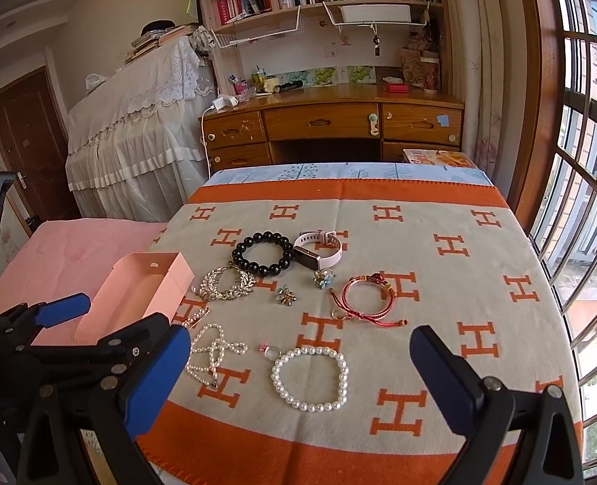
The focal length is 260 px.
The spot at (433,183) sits forty-five centimetres from the camera.
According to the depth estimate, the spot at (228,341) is twenty-seven centimetres from the camera.
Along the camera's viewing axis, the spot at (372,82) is one hundred twenty-four centimetres out.
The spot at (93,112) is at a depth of one hundred thirty centimetres.
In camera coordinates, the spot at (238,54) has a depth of one hundred twenty-seven centimetres.
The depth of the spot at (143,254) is thirty-five centimetres.
